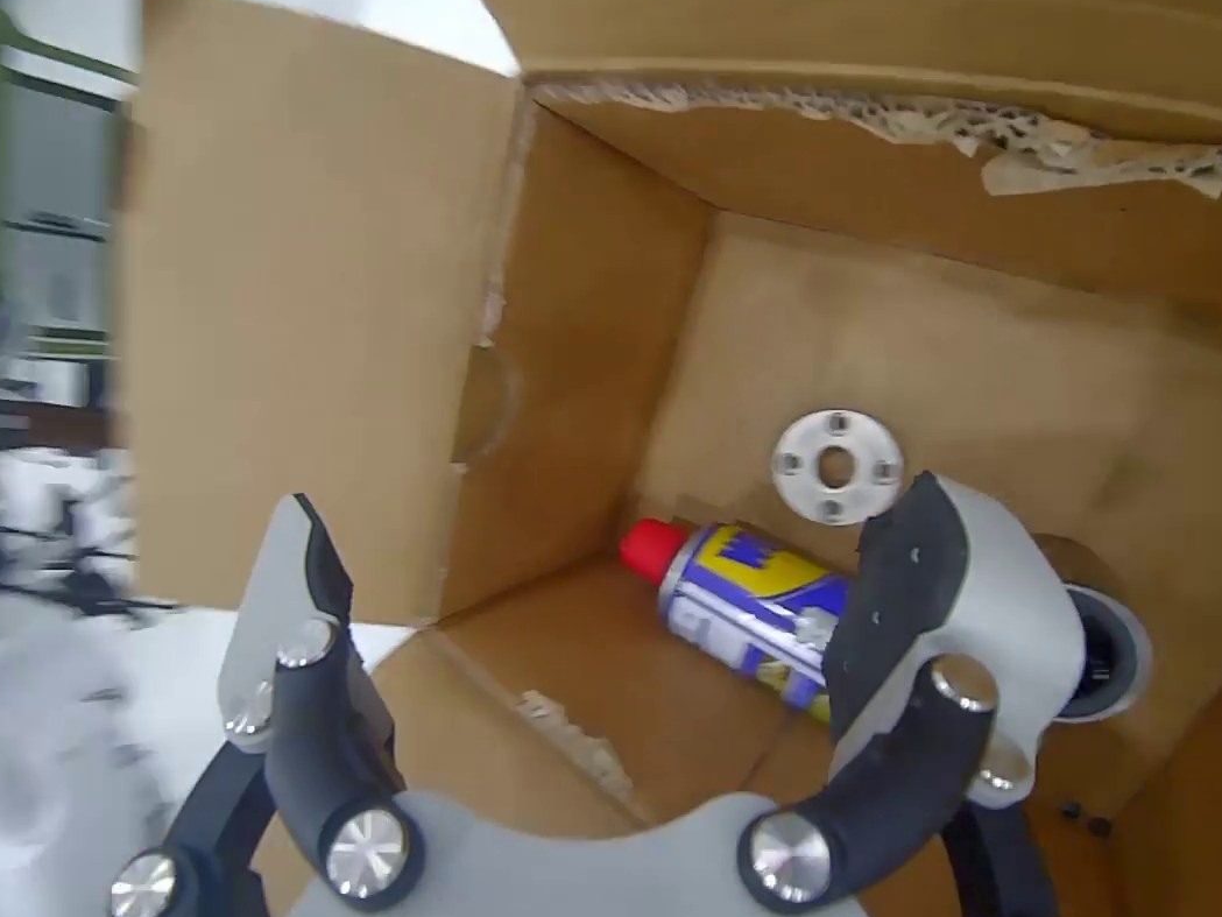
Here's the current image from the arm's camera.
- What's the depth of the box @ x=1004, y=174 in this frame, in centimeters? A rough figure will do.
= 12
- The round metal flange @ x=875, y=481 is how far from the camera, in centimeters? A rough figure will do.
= 26
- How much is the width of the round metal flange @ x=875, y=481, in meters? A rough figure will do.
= 0.06
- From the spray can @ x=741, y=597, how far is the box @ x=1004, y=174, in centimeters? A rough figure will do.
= 19
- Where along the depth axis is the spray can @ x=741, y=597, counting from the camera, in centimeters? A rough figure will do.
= 26
